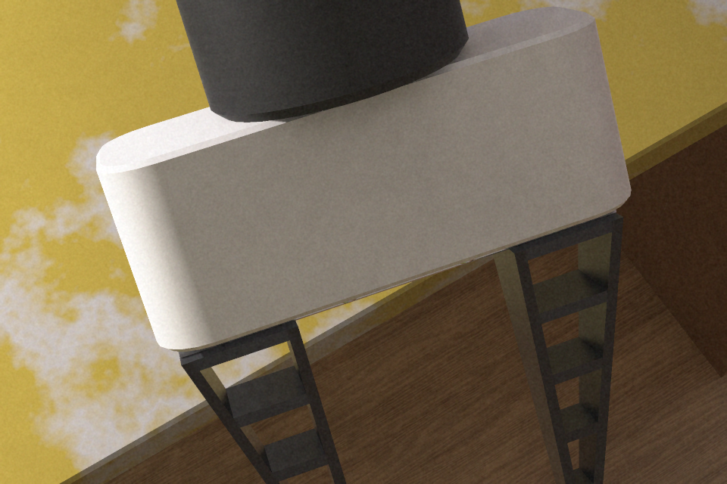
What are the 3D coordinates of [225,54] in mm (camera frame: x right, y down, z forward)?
(-34, -47, 302)

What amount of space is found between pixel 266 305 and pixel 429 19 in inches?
3.33

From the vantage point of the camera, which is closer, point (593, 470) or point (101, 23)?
point (593, 470)

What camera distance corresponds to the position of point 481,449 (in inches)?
58.75

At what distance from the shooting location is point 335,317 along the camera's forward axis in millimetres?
588

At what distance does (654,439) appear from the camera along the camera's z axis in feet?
4.920

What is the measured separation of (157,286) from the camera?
1.029 ft

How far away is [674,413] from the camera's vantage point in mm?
1514

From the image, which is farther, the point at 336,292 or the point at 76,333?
the point at 76,333

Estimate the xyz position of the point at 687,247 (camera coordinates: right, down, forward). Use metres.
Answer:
(0.384, 0.007, 1.440)

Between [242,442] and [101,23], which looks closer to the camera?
[242,442]

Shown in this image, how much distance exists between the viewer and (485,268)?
1.594 metres

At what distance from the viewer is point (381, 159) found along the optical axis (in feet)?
1.029

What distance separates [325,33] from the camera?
29.1 centimetres

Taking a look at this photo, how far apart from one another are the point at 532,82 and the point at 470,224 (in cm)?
4.1

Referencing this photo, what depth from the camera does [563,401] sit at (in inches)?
59.80

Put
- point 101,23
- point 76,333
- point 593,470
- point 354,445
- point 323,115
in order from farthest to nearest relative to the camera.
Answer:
point 354,445 > point 101,23 > point 76,333 > point 593,470 > point 323,115

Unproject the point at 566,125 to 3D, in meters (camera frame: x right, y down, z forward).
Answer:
(0.054, -0.031, 0.322)

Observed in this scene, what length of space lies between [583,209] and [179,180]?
109 mm

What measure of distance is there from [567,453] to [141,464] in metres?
1.180

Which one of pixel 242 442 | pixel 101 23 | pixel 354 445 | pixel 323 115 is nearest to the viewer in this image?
pixel 323 115

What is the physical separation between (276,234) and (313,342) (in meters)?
0.275
